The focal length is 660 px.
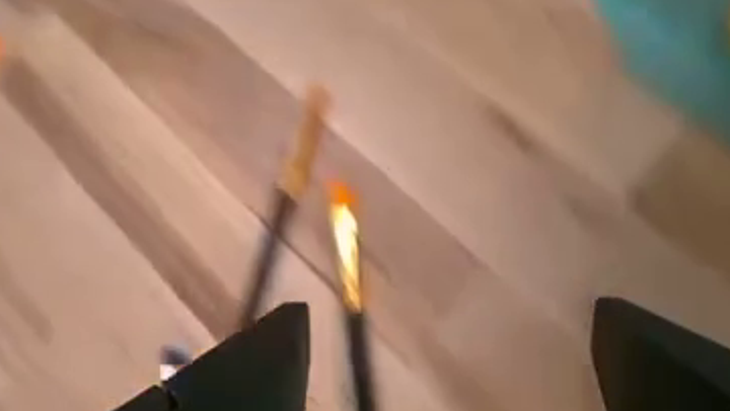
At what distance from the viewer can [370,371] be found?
0.224 metres

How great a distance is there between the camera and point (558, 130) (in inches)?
8.52

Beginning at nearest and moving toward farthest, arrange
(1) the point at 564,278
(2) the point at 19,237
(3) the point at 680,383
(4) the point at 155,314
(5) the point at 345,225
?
(3) the point at 680,383, (1) the point at 564,278, (5) the point at 345,225, (4) the point at 155,314, (2) the point at 19,237

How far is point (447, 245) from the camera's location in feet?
0.730

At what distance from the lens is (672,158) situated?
202 mm

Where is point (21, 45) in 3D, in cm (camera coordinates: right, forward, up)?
(-15.6, 30.7, 7.3)

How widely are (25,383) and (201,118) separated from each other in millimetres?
130

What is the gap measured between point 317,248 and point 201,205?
52mm

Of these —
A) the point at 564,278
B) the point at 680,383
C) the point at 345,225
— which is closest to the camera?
the point at 680,383

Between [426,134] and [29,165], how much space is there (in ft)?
0.586

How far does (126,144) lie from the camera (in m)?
0.276

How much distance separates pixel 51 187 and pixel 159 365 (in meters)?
0.094

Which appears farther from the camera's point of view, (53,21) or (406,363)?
(53,21)

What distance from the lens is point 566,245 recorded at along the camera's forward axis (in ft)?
0.686

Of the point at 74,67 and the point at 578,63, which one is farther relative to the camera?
the point at 74,67

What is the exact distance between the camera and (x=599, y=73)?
0.215m

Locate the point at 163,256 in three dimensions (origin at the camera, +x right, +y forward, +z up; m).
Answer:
(-0.078, 0.261, -0.020)

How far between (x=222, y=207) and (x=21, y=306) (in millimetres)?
101

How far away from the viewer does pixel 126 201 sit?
0.271 metres

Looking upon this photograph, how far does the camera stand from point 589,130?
0.213 metres

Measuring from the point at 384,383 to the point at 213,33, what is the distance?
156mm

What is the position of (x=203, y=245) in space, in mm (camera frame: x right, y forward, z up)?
(-61, 255, -16)

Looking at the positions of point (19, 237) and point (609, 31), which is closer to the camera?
point (609, 31)
